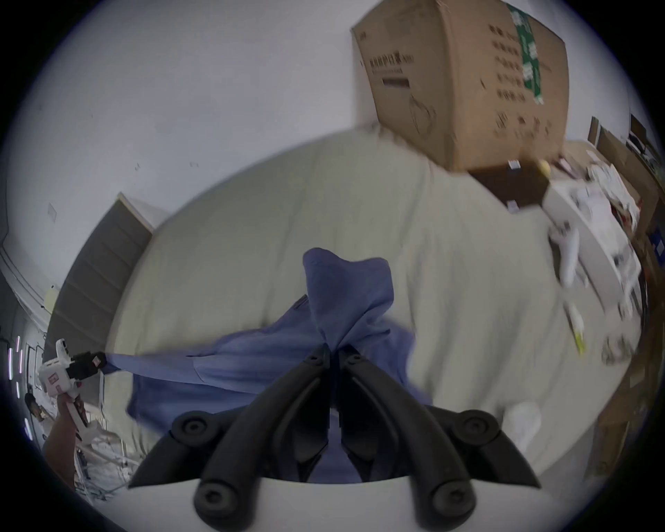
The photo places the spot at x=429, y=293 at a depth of 243 mm.
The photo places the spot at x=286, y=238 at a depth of 386 mm.
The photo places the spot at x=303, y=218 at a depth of 412 mm.
